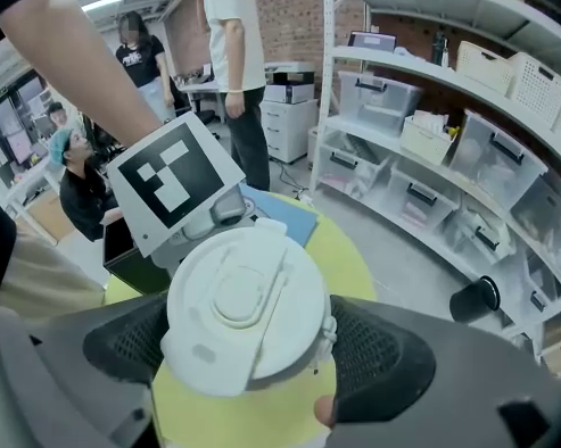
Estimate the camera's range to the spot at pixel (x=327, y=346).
Estimated at 73 millimeters.
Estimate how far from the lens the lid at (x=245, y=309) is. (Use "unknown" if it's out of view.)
Maybe 66 millimeters.
